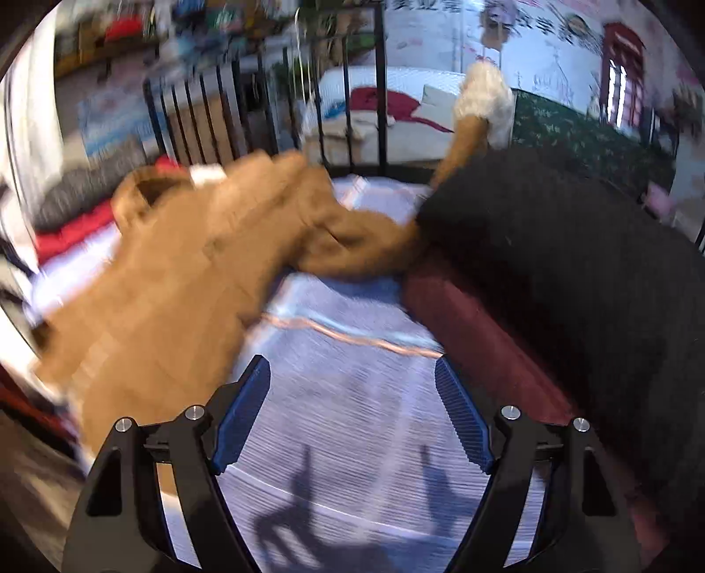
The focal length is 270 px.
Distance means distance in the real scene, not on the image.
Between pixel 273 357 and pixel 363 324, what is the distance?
0.099 m

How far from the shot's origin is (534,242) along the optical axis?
0.492 ft

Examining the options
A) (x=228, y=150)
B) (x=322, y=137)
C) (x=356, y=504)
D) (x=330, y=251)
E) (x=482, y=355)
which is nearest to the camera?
(x=356, y=504)

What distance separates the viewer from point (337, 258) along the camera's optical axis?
275 mm

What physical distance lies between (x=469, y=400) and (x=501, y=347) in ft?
0.413

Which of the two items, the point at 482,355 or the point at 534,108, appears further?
the point at 534,108

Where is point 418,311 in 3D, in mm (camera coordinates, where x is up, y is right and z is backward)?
(-25, 69, -269)

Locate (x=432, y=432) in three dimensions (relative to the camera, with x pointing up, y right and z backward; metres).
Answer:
(-0.120, 0.068, -0.194)

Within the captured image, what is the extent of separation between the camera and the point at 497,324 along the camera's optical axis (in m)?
0.190

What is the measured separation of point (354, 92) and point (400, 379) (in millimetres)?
1815

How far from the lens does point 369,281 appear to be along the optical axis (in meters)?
0.331

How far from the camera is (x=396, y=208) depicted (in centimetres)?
45.8

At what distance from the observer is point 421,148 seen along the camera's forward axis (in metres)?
1.234

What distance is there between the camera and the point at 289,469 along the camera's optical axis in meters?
0.178

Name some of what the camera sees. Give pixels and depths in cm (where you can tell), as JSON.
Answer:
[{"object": "coat", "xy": [176, 287]}, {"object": "maroon garment", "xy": [485, 344], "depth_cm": 19.1}]

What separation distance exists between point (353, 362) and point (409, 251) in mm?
124

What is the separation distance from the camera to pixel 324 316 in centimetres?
29.5

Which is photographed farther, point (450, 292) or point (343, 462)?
point (450, 292)
